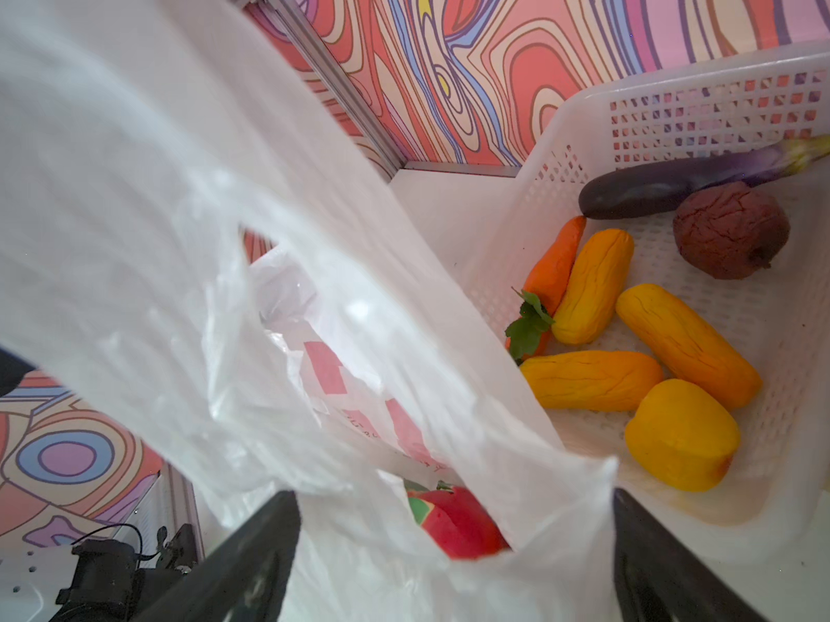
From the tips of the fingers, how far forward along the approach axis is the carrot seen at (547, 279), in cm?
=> Approximately 25.0 cm.
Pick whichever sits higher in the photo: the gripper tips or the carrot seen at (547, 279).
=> The carrot seen at (547, 279).
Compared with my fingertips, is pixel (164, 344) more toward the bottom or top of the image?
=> Top.
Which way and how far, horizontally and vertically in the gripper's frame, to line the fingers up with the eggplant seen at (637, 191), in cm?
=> 19.8 cm right, 2.9 cm up.
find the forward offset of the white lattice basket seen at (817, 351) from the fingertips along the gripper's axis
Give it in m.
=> Approximately 0.095 m.
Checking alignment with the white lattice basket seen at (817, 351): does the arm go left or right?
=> Right.
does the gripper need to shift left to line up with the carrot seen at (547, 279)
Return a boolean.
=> False
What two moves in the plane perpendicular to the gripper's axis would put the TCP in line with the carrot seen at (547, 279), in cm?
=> 9.8 cm right, 3.9 cm down.
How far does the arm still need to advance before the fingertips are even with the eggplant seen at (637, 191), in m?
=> Approximately 0.309 m.
